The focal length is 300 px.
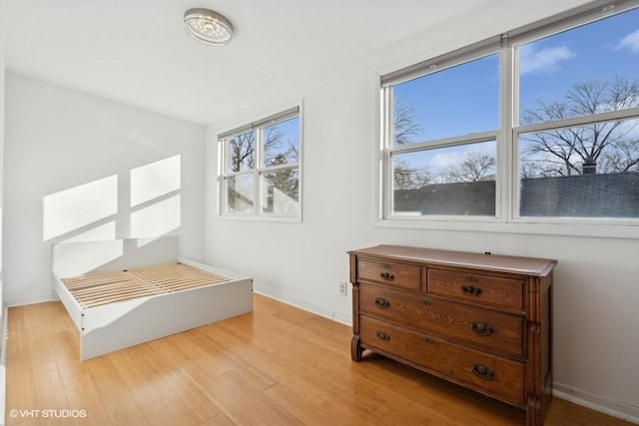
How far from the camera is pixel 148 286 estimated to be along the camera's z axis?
298 centimetres

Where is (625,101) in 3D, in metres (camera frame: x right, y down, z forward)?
(1.67, -0.61, 1.64)

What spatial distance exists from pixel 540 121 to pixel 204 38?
2.48 metres

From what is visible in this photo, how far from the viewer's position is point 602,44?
5.61ft

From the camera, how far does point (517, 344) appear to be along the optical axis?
1473 millimetres

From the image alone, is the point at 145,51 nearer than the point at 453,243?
No

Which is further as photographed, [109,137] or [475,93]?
[109,137]

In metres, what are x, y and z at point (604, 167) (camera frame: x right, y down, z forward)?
(1.62, -0.26, 1.70)

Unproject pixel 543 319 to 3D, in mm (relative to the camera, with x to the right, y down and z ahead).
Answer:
(1155, 550, 1544)

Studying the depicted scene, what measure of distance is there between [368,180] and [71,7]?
2.53 m

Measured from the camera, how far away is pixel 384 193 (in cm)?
261

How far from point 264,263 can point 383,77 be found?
2.45 m

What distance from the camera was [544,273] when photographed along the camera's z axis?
1419mm

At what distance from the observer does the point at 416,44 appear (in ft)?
7.78

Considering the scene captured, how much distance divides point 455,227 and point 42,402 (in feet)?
8.86

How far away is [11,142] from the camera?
3156 mm

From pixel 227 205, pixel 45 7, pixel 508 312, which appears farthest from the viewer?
pixel 227 205

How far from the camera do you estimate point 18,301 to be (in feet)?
10.5

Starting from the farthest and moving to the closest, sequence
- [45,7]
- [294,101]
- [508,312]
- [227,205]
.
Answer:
[227,205], [294,101], [45,7], [508,312]

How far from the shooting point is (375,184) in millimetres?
2594

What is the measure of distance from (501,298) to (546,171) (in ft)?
3.07

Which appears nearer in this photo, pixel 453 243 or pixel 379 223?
pixel 453 243

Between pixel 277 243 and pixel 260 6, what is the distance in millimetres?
2311
